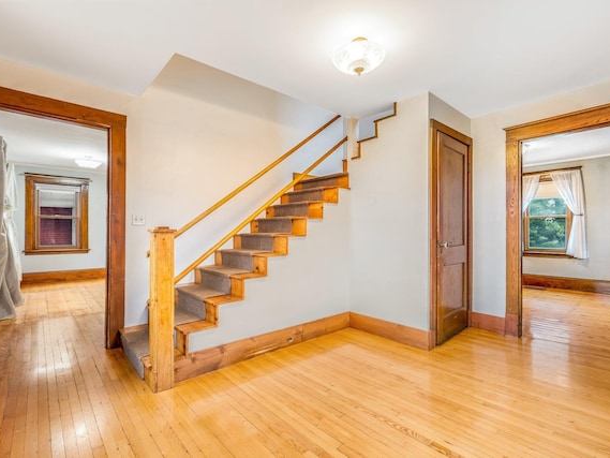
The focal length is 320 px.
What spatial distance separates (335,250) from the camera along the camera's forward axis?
3492 millimetres

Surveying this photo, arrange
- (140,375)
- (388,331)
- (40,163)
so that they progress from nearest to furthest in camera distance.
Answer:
(140,375)
(388,331)
(40,163)

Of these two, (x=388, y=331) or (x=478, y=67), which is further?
(x=388, y=331)

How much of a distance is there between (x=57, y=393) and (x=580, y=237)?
7.54 m

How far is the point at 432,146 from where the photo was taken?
2951mm

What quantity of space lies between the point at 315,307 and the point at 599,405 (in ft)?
7.34

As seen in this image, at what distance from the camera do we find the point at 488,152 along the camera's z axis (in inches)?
136

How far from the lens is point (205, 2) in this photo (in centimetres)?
184

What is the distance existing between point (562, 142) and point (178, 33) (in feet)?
17.6

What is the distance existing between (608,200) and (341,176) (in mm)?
5125

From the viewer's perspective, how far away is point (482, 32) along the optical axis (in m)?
2.04

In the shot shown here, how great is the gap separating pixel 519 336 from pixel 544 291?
3359 mm

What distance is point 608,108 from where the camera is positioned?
2.70 metres

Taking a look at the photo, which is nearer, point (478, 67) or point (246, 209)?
point (478, 67)

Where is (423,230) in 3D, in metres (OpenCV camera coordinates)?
(1.13, 0.01, 2.95)

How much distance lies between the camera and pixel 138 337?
2.81 meters

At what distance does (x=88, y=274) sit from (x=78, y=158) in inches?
106

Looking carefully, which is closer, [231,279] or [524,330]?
[231,279]

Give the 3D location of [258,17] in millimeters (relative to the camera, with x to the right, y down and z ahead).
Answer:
(-281, -1302, 1956)

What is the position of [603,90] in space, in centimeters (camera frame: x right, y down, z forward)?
(267, -124, 272)

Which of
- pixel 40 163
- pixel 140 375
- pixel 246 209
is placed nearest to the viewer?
pixel 140 375

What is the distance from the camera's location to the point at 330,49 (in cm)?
228

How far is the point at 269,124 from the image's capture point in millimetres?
4114
